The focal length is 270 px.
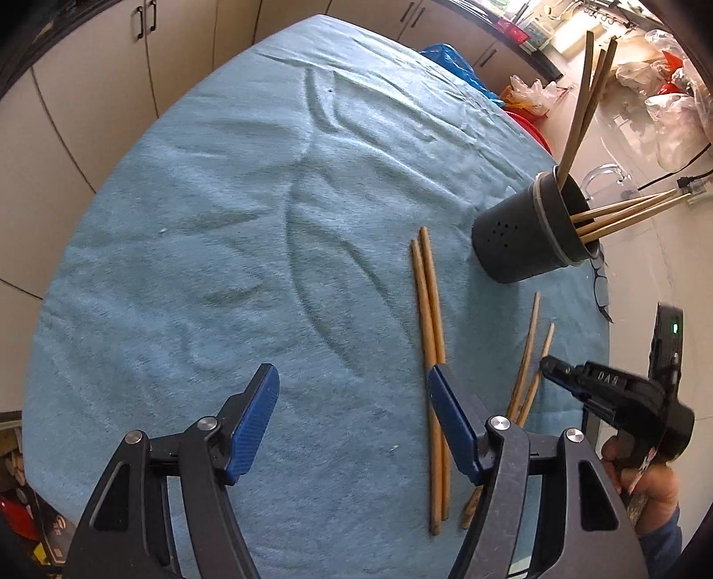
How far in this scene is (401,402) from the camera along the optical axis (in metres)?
0.172

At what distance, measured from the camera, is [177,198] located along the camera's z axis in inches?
5.77

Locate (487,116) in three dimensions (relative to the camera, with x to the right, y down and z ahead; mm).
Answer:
(216, -294, 334)

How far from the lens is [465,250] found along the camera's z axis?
0.226 metres

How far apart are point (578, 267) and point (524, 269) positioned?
0.246 m

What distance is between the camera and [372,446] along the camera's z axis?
6.20 inches

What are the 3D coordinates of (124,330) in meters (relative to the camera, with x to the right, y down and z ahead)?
(-0.135, 0.020, 0.118)

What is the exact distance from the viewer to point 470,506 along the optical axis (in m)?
0.166

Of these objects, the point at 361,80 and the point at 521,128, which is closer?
the point at 361,80

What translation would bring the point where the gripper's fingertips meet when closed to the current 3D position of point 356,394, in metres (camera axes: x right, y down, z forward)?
(0.001, 0.026, 0.032)

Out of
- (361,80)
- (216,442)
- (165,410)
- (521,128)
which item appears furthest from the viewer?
(521,128)

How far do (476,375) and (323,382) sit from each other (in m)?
0.126

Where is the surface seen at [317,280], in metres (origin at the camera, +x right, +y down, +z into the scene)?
(-0.024, -0.010, 0.171)

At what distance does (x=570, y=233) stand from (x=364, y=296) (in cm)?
15.6

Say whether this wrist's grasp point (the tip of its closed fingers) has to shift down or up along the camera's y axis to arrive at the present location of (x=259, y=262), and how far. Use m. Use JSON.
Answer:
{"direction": "up", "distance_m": 0.056}

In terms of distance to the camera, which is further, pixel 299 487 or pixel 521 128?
pixel 521 128

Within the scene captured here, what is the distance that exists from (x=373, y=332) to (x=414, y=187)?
0.433ft

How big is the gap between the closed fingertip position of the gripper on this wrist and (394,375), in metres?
0.055

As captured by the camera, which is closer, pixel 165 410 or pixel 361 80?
pixel 165 410

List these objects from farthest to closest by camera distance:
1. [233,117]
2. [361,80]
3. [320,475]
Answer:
[361,80], [233,117], [320,475]

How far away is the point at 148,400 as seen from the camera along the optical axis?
11.5 centimetres

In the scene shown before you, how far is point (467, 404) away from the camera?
0.083 meters

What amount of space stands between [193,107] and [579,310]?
51.9cm

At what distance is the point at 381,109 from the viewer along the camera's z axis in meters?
0.237

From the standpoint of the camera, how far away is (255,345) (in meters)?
0.148

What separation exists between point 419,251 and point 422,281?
0.97 inches

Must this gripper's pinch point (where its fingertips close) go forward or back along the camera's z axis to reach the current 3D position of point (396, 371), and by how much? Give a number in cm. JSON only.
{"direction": "forward", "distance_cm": 4.6}
